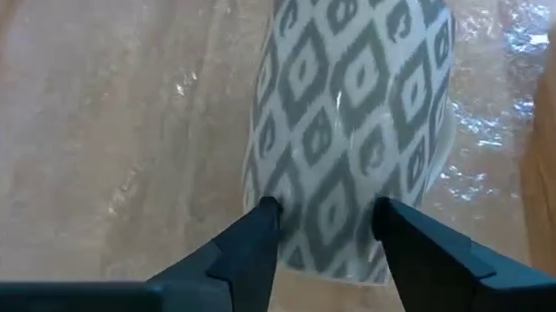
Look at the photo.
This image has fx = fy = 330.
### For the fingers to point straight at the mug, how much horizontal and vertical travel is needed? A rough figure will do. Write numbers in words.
right by zero centimetres / up by three centimetres

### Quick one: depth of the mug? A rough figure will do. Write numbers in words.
ten centimetres

